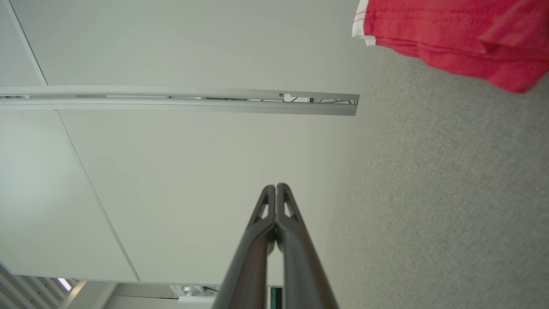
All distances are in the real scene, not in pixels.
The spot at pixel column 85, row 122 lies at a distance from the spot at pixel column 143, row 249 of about 603 mm.
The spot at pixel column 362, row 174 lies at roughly 338 mm from the camera.
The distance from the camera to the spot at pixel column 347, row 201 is 409 mm.
